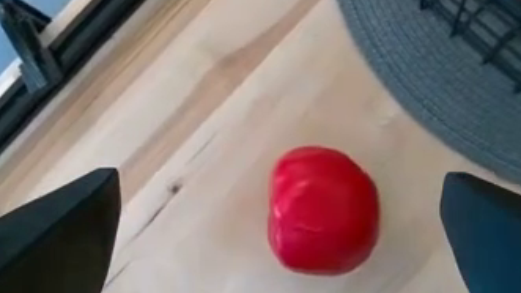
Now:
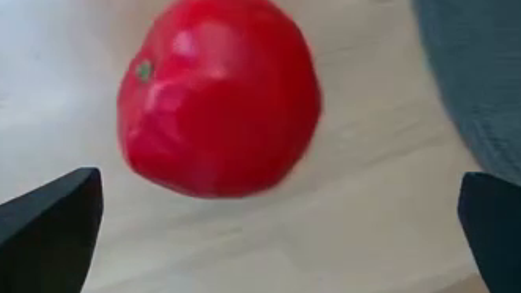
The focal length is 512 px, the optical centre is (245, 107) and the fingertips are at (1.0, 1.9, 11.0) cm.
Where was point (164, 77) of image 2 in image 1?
[278, 201]
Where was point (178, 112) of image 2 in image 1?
[290, 210]
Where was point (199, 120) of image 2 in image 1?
[304, 211]
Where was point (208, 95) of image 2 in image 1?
[302, 196]
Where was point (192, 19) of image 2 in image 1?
[281, 168]
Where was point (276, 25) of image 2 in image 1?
[328, 154]
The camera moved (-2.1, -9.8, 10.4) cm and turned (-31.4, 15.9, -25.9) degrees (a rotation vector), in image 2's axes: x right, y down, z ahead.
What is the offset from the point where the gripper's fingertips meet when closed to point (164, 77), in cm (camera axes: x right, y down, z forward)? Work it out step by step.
Match in image 1: (278, 201)
Lens distortion: small
With the camera's turn undone = (278, 201) rotated by (31.4, -15.9, 25.9) degrees = (153, -112)
Parallax in y = -112 − 77 = -189 px
Pixels from centre = -112 − 107 = -219 px
Depth = (focal length × move down − pixels from centre × move ahead) / parallax = (512 × (-9.8) − (-219) × 10.4) / (-189) = (-5017.6 − (-2277.6)) / (-189) = -2740 / (-189) = 14.5 cm
Right of the camera = (x − centre x) × depth / focal length = (164 − 245) × 14.5 / 512 = -2.3 cm
Down from the camera = (y − centre y) × depth / focal length = (77 − 107) × 14.5 / 512 = -0.8 cm
Offset = (right, down, depth) − fingertips = (-2.3, -0.8, 14.5) − (1.0, 1.9, 11.0) = (-3.3, -2.7, 3.5) cm
If I closed now, would that point be between the fingertips? no
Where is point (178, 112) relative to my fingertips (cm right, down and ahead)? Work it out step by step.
Match in image 1: (290, 210)
Lens distortion: small
With the camera's turn undone = (290, 210) rotated by (31.4, -15.9, 25.9) degrees = (161, -96)
Parallax in y = -96 − 112 = -208 px
Pixels from centre = -96 − 107 = -203 px
Depth = (focal length × move down − pixels from centre × move ahead) / parallax = (512 × (-9.8) − (-203) × 10.4) / (-208) = (-5017.6 − (-2111.2)) / (-208) = -2906.4 / (-208) = 14.0 cm
Right of the camera = (x − centre x) × depth / focal length = (178 − 245) × 14.0 / 512 = -1.8 cm
Down from the camera = (y − centre y) × depth / focal length = (112 − 107) × 14.0 / 512 = 0.1 cm
Offset = (right, down, depth) − fingertips = (-1.8, 0.1, 14.0) − (1.0, 1.9, 11.0) = (-2.8, -1.8, 3.0) cm
If I closed now, would that point be between the fingertips? no
